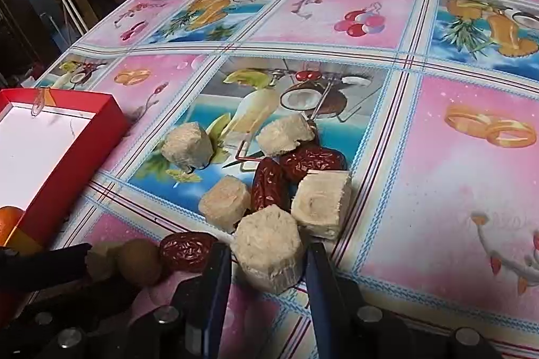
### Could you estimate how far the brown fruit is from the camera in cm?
13.0

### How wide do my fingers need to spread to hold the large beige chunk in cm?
2.4

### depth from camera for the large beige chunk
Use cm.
11.2

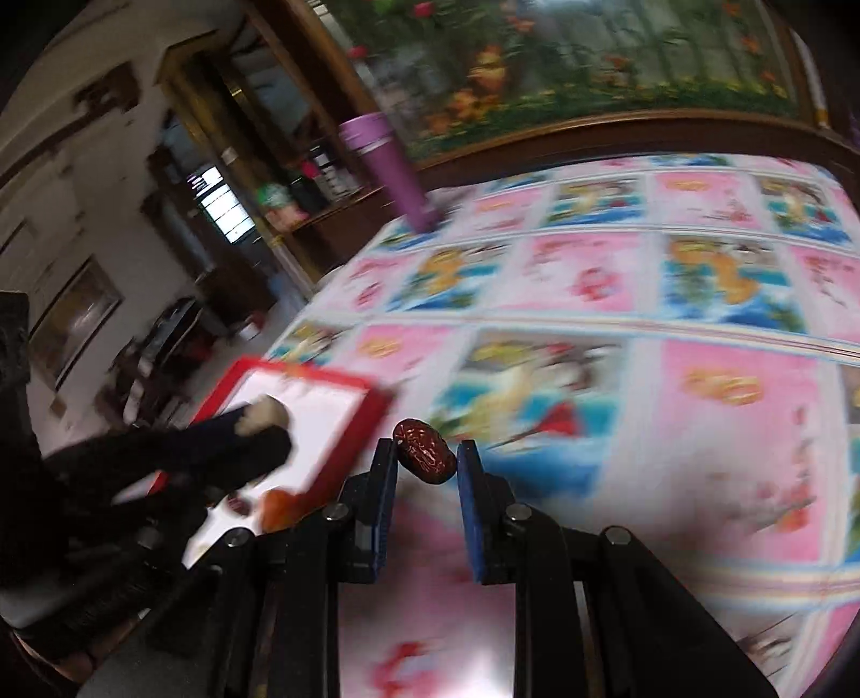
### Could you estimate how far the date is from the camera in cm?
11.7

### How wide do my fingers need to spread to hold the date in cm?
1.8

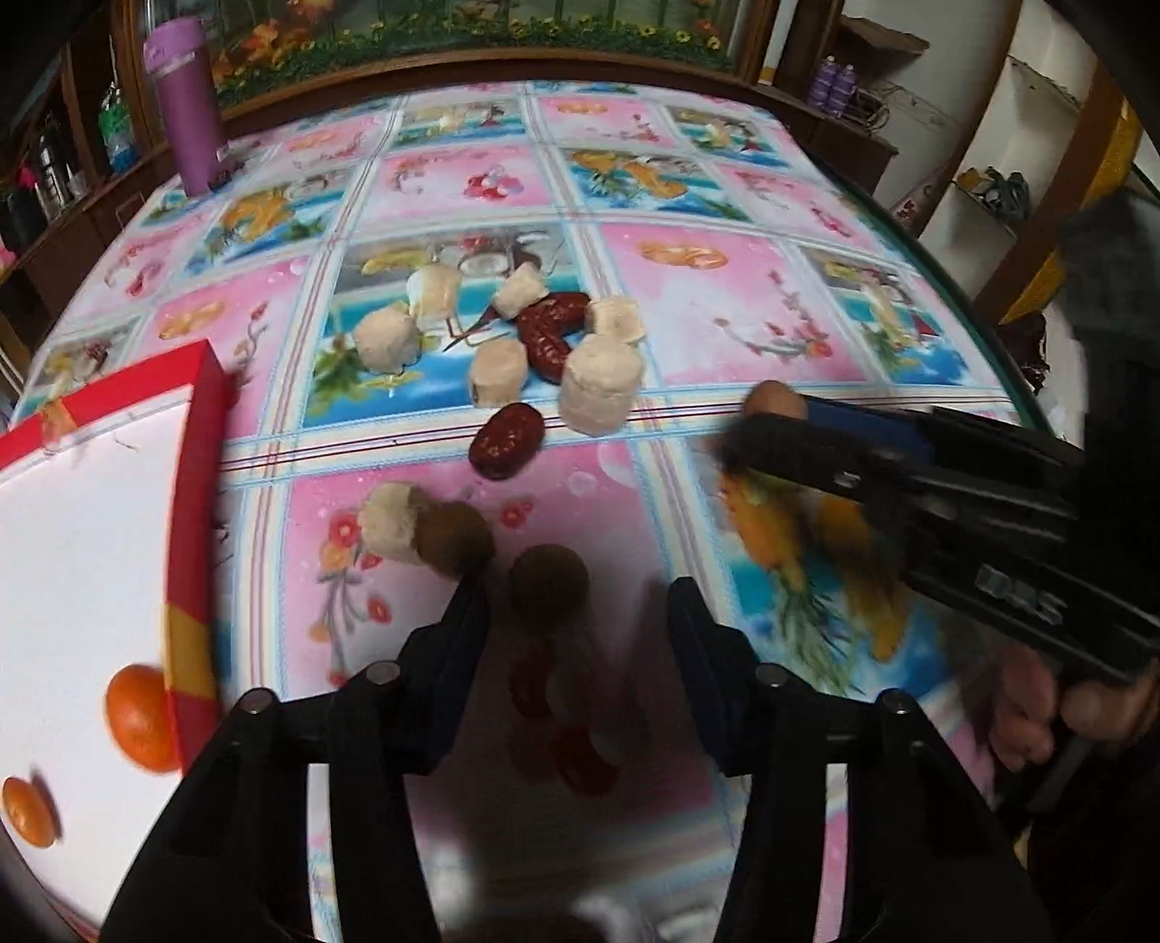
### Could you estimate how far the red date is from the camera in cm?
13.7

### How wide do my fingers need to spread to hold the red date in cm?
1.8

